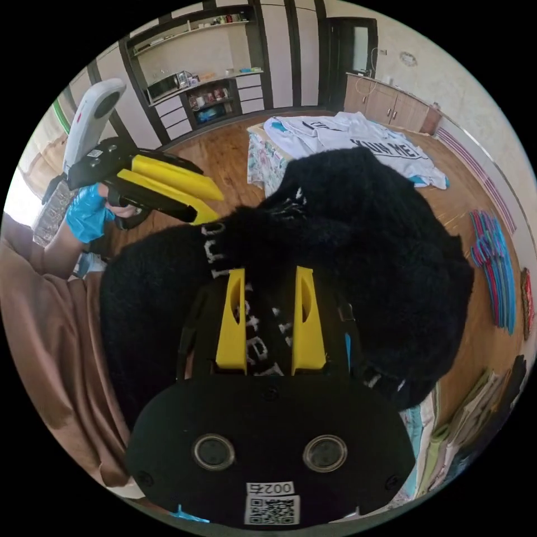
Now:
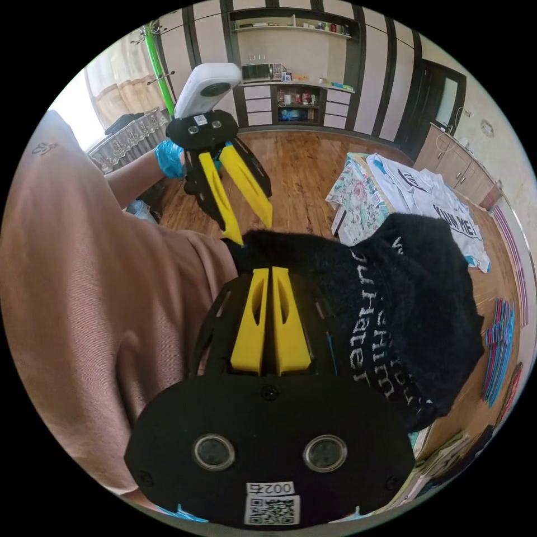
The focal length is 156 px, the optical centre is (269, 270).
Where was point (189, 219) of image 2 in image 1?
hidden
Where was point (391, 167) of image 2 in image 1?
[293, 122]
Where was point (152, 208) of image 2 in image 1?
[104, 254]
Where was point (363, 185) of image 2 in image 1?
[264, 152]
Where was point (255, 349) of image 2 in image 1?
moved
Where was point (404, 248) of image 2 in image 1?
[306, 194]
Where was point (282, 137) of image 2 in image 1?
[205, 140]
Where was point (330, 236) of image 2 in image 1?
hidden
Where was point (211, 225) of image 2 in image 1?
hidden
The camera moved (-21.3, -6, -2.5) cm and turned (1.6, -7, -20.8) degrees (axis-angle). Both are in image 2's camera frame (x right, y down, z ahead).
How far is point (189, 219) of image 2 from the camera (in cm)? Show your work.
Same point in image 1: hidden, so can't triangulate
Depth by eye ~ 136.4 cm
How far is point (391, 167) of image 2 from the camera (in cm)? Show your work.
Same point in image 1: (293, 122)
Lens distortion: too large to triangulate
Depth by eye ~ 55.5 cm
